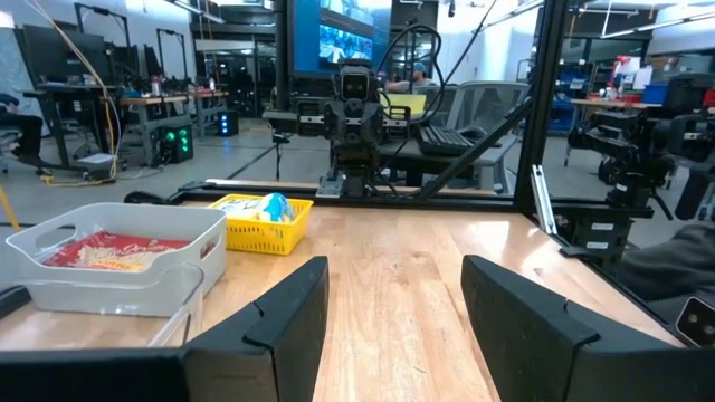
As the crow flies, the surface at (x=110, y=97) to the surface at (x=117, y=146) is 0.48 m.
The surface at (x=401, y=313) appears at a camera distance of 0.41 m.
Between the surface at (x=651, y=95) and the surface at (x=592, y=45), the one more in the foreground is the surface at (x=651, y=95).
Ranking the surface at (x=110, y=97) and the surface at (x=660, y=49) by depth, the farther comes out as the surface at (x=660, y=49).
The camera is separated from the surface at (x=60, y=46) by 3.37 m.
A string stretched from the surface at (x=651, y=95) to the surface at (x=592, y=45) would measure 1.32 m.
